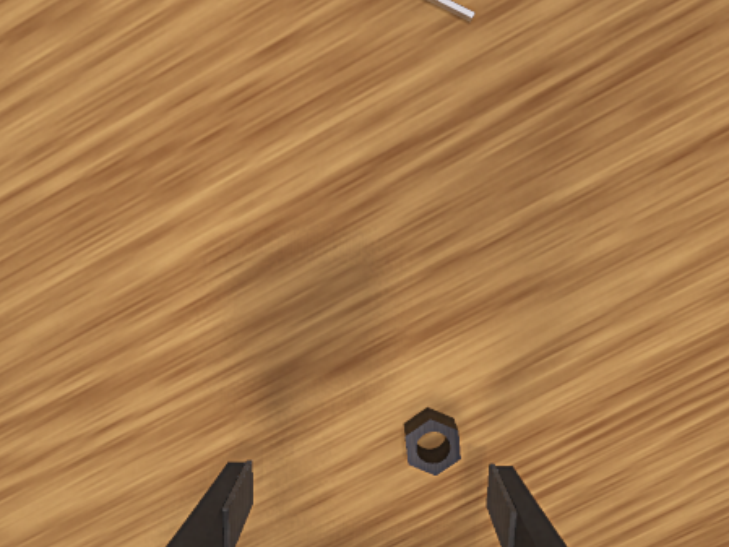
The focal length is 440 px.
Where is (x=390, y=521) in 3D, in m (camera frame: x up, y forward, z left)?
(-0.099, 0.170, -0.010)

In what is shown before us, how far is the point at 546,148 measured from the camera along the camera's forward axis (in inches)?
5.86

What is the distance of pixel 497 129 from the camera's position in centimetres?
14.8

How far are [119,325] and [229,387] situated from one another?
4.5 centimetres

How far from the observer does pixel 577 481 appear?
166 mm

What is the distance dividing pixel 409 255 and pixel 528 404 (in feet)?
0.24

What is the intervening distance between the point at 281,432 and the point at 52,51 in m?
0.15

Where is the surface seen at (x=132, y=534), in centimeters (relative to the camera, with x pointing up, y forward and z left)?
(-10.3, 17.4, 9.1)

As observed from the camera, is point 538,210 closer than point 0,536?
Yes

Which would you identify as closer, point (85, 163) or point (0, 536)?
point (85, 163)

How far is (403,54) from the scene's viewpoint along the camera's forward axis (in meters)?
0.15

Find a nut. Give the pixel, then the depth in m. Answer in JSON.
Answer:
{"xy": [432, 455], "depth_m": 0.161}

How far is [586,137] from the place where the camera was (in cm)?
14.8

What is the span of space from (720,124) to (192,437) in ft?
0.72

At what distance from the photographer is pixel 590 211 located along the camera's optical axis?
0.15 meters

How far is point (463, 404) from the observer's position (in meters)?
0.16

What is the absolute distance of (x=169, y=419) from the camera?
167mm
